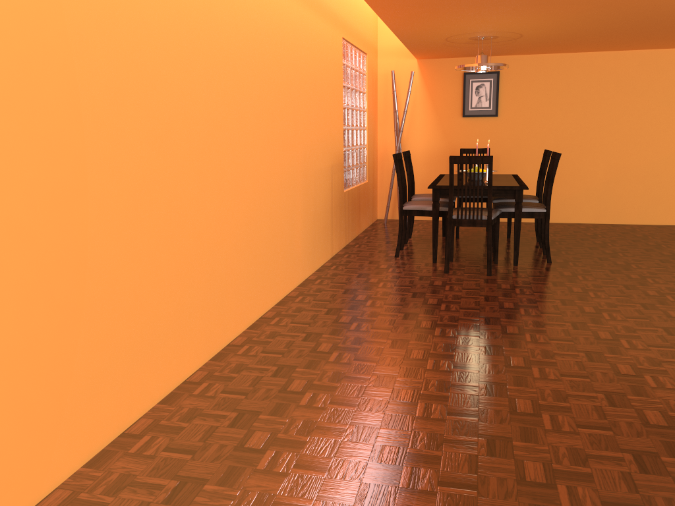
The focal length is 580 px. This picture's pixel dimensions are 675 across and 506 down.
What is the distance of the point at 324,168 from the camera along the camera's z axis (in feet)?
14.1

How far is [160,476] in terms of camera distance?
1.67m

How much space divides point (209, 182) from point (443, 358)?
49.2 inches

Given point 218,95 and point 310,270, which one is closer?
point 218,95

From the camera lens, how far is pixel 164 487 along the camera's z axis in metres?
1.62

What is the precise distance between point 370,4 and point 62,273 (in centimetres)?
264

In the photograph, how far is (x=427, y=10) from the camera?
3.71 metres

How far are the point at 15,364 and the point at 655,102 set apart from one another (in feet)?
19.9

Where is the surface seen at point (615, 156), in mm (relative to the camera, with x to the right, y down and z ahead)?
(2815, -978, 5922)

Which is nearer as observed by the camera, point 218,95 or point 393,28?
point 218,95

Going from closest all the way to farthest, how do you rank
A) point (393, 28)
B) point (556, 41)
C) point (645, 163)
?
point (393, 28) → point (556, 41) → point (645, 163)

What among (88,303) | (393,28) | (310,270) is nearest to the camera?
(88,303)

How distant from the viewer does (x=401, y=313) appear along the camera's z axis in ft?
10.3

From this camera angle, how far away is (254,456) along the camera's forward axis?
176cm

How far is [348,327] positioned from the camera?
9.63 feet

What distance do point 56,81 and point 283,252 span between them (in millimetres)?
1981

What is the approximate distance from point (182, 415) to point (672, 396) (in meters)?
1.76

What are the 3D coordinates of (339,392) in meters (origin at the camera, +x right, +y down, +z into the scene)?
(0.01, 0.52, 2.19)

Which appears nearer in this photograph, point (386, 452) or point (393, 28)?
point (386, 452)

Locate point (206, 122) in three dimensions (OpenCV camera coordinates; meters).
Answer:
(-0.54, -0.54, 2.43)

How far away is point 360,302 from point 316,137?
131 cm

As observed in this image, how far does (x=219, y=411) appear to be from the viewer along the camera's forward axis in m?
2.06

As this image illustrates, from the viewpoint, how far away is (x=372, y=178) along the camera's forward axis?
624 cm
